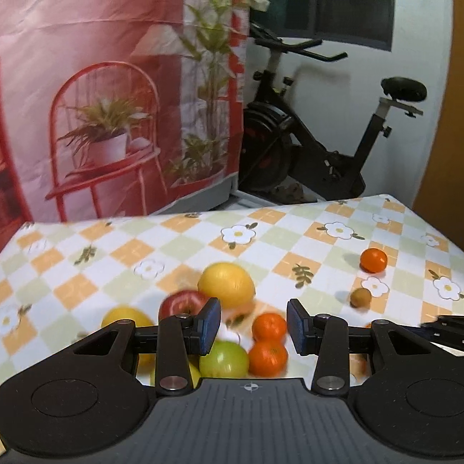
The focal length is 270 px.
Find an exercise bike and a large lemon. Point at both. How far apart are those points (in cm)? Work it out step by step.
Exercise bike: pixel (270, 157), depth ≈ 135.9 cm
Large lemon: pixel (228, 282), depth ≈ 28.6 cm
Gap in the image plane ≈ 50.2 cm
Depth gap = 135.9 − 28.6 = 107.3 cm
Straight-line distance = √(gap in the image plane² + depth gap²) = √(50.2² + 107.3²) = 118.5 cm
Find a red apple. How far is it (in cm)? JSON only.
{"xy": [188, 302], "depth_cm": 24.3}
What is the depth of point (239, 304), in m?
0.293
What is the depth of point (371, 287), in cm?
35.0
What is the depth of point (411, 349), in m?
0.074
